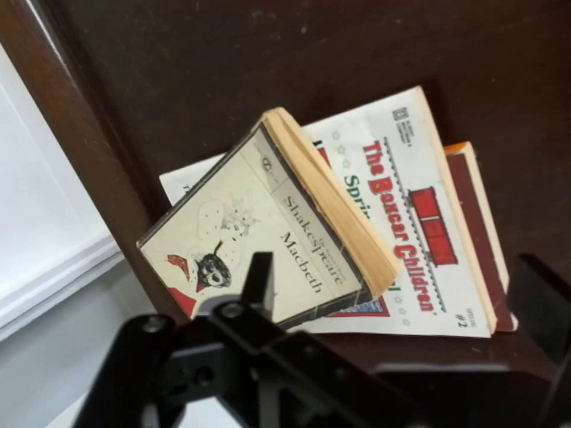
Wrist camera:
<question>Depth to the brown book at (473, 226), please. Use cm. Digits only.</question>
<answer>21</answer>
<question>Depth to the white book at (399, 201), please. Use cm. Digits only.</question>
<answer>21</answer>
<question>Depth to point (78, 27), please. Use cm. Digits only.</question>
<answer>32</answer>
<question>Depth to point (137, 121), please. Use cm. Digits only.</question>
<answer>33</answer>
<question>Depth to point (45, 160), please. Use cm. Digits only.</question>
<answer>136</answer>
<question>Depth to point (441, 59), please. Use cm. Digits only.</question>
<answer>20</answer>
